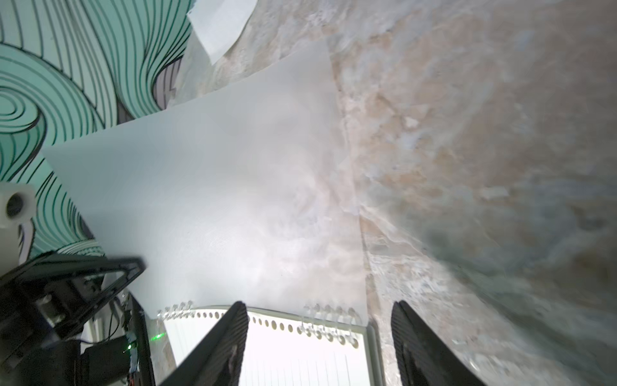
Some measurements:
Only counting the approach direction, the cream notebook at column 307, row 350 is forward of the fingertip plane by 30 millimeters.
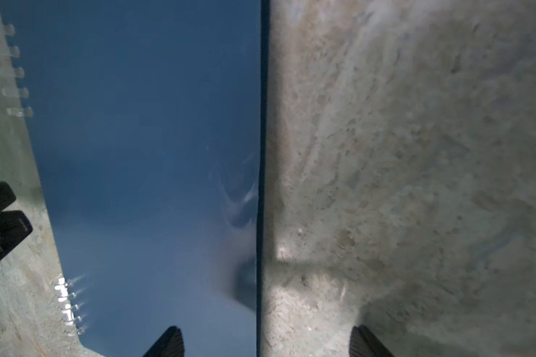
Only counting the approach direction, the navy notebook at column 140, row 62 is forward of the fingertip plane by 56 millimeters.
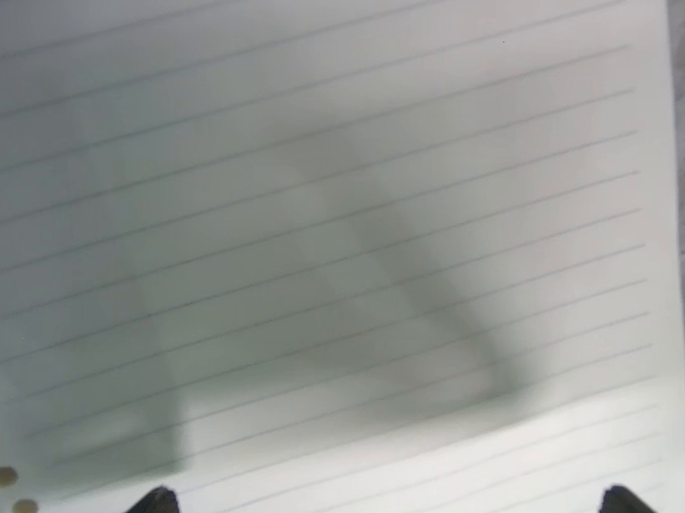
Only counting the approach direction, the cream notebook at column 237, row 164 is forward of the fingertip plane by 33 millimeters.
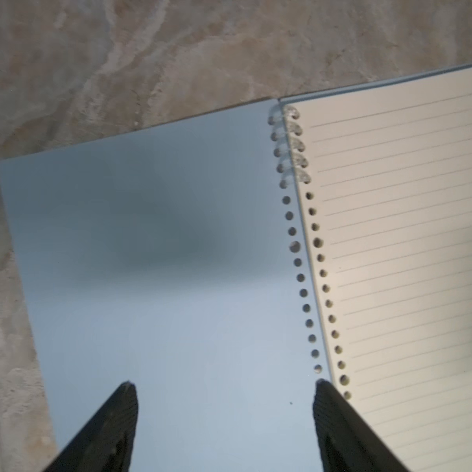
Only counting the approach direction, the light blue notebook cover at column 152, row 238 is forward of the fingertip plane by 91 millimeters.
